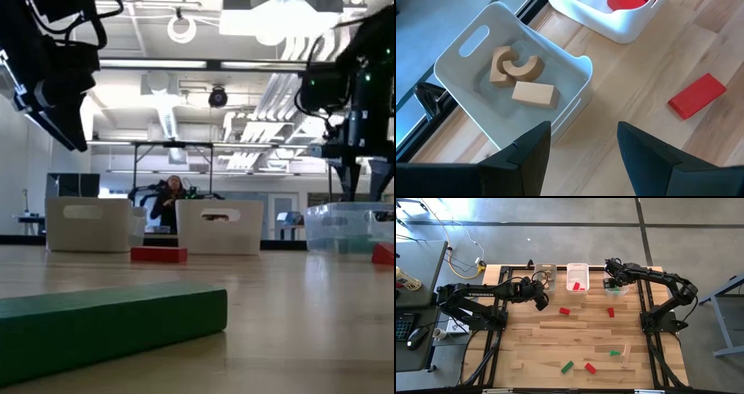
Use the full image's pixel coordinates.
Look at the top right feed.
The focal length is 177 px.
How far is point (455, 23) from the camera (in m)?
1.774
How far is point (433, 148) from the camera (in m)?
0.302
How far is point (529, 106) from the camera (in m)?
0.283
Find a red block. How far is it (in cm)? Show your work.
Pixel: (697, 95)
Opposite edges: (675, 111), (718, 80)
Size in pixels = √((718 - 675)² + (111 - 80)²) = 53 px
True size ≈ 6.4 cm
Distance = focal length × true size / size in pixels = 177 × 6.4 / 53 = 21.4 cm
